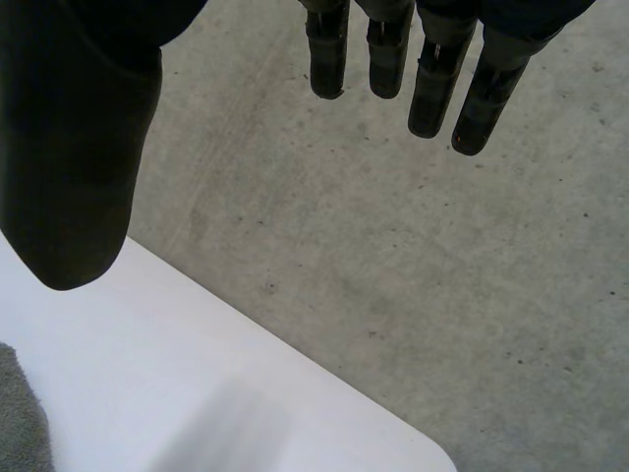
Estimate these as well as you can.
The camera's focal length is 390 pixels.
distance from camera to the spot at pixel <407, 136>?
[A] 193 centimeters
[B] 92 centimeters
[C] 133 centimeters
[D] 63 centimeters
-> [D] 63 centimeters
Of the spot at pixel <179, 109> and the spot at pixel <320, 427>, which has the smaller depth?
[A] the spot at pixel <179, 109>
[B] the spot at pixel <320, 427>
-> [B] the spot at pixel <320, 427>
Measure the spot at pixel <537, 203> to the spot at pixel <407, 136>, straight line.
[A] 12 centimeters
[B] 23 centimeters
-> [B] 23 centimeters
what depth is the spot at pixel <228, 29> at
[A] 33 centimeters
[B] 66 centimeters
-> [B] 66 centimeters
